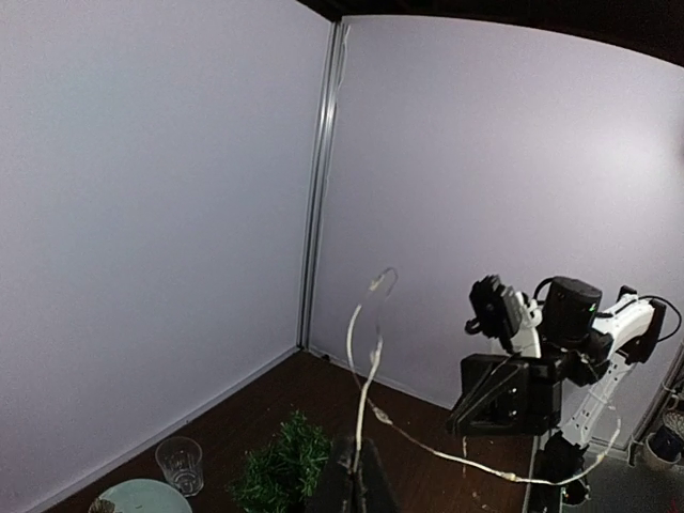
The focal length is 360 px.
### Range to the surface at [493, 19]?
About 269.6cm from the camera.

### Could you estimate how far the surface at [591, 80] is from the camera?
That's 58.3cm.

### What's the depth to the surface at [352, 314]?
Its depth is about 101.0cm.

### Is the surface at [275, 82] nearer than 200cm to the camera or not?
Yep.

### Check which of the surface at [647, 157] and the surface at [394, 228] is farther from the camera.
My answer is the surface at [394, 228].

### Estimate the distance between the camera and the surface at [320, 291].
Estimated at 104.8cm.

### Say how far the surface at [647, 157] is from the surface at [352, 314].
My estimate is 85.2cm.

